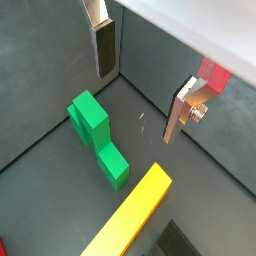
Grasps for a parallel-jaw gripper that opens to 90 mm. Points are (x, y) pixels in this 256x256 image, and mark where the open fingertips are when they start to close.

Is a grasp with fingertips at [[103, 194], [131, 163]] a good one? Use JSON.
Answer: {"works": false, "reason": "off_balance"}

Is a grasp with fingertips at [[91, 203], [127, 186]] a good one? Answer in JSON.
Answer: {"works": false, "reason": "slips"}

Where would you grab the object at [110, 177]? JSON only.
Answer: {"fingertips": [[73, 130], [110, 115]]}

